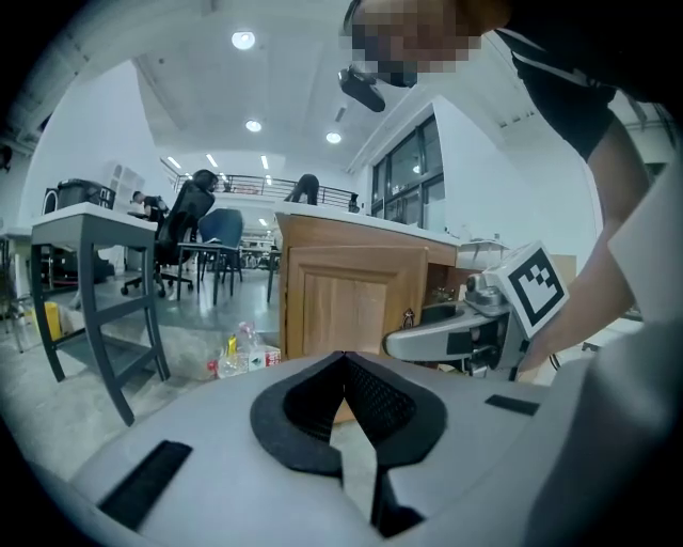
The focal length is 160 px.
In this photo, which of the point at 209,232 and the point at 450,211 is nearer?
the point at 209,232

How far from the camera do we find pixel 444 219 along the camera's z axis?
312.0 cm

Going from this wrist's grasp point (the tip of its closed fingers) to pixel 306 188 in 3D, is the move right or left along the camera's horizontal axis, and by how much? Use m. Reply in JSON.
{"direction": "left", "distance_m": 0.309}

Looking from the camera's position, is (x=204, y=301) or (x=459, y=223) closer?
(x=204, y=301)

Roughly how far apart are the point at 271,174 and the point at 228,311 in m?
6.672

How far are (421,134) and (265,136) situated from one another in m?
5.419

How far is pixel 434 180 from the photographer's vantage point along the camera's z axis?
329.6cm

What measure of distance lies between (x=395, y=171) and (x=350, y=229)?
19.293 ft

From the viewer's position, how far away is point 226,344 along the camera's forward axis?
567 millimetres

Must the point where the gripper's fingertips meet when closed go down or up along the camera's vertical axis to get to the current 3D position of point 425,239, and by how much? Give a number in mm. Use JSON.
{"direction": "up", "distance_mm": 142}

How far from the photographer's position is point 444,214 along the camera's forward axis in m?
3.117

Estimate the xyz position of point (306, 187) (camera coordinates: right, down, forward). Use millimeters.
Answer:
(-302, -716, 1309)

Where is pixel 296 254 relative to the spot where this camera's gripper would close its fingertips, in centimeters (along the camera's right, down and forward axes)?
(-9.6, -8.0, 19.7)

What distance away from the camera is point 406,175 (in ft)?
14.336

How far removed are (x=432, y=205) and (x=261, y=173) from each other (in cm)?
626.3

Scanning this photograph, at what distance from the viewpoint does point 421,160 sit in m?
3.618

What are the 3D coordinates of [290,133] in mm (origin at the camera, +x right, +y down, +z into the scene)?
(-1865, -5047, 4749)

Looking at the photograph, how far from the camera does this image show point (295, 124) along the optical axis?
4.371 metres

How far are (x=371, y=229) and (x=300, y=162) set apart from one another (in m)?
7.368

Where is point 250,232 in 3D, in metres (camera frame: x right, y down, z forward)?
(-3.604, -1.435, 5.781)

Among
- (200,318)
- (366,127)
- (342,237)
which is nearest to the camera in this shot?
(342,237)

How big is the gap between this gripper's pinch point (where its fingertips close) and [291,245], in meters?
0.270

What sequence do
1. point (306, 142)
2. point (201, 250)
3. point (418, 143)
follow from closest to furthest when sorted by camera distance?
point (201, 250)
point (418, 143)
point (306, 142)

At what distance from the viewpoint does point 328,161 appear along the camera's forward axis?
6431 millimetres

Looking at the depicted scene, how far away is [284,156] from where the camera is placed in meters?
5.658

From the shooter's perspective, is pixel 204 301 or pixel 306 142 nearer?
pixel 204 301

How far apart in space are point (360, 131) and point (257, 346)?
22.497ft
